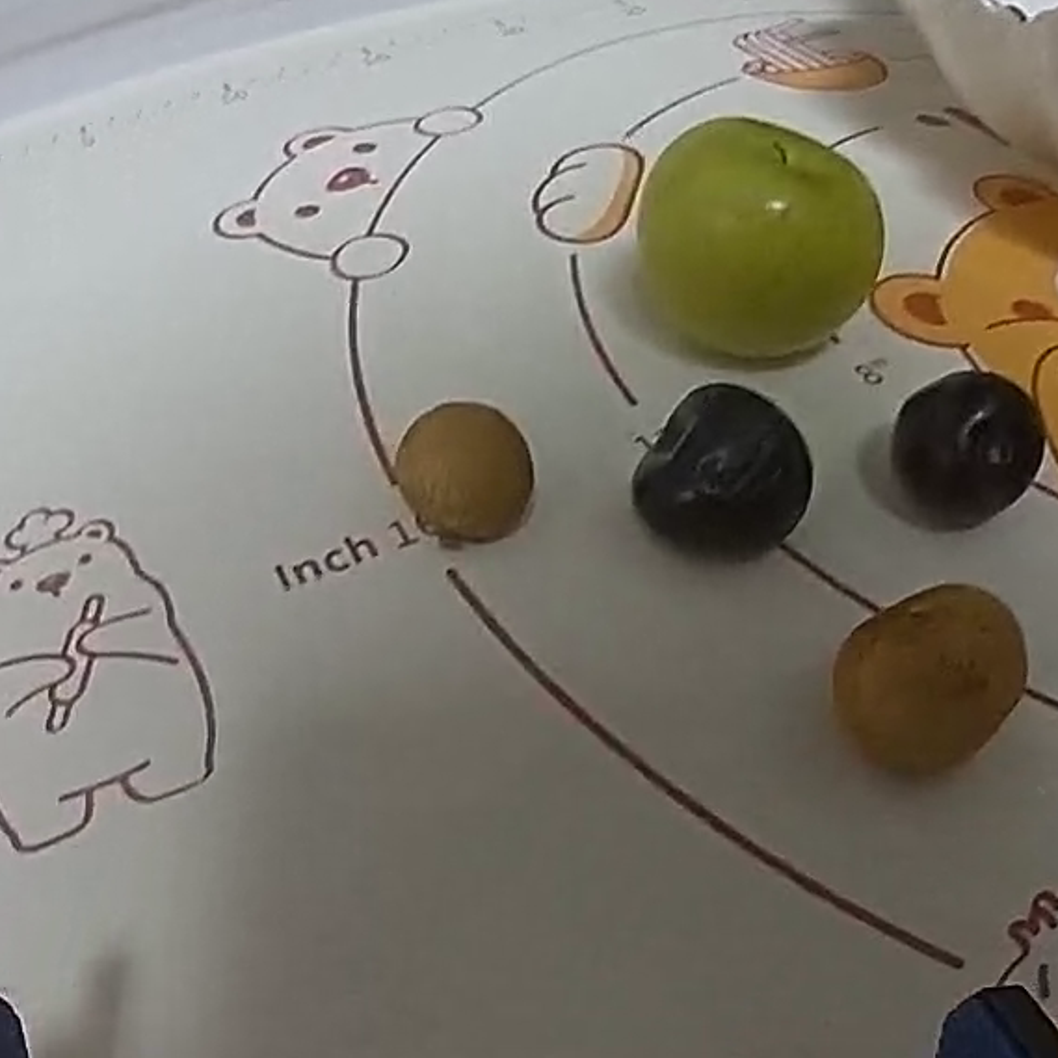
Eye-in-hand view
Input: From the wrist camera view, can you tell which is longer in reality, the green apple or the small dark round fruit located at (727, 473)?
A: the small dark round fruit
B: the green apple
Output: B
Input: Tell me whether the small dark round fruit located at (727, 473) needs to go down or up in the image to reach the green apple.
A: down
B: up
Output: B
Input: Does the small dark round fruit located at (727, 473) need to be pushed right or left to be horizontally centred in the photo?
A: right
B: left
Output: B
